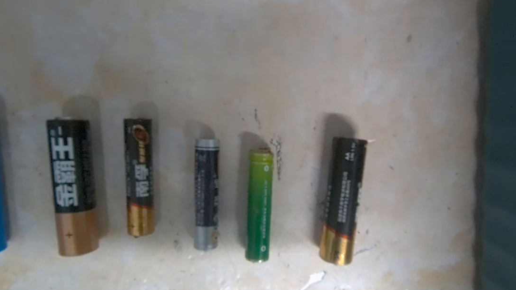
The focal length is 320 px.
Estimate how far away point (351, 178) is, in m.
0.12
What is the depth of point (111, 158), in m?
0.13
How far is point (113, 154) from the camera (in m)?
0.13
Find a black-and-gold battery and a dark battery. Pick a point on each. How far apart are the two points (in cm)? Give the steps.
Black-and-gold battery: pixel (137, 128), depth: about 11.9 cm
Dark battery: pixel (207, 146), depth: about 12.3 cm
Difference in the image plane: about 2.6 cm
Depth difference = 12.3 - 11.9 = 0.4 cm
Straight-line distance = sqrt(difference in the image plane^2 + depth difference^2) = sqrt(2.6^2 + 0.4^2) = 2.6 cm
